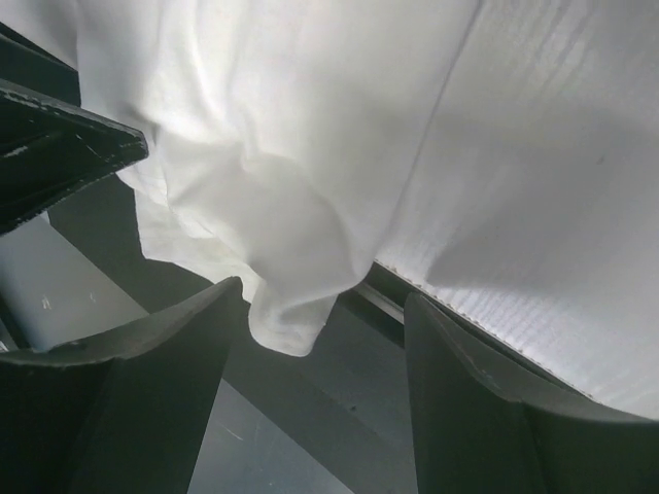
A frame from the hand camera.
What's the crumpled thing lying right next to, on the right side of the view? It's next to a flat white panel with a faint ribbed texture.
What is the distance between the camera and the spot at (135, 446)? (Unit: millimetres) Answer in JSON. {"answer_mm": 77}
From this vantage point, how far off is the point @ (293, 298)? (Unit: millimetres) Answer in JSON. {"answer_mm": 171}
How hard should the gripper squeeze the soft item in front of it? Lightly, just enough to hold it
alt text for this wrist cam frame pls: Dark gripper fingers close to a crumpled white cloth, with a pale ribbed panel beside it.
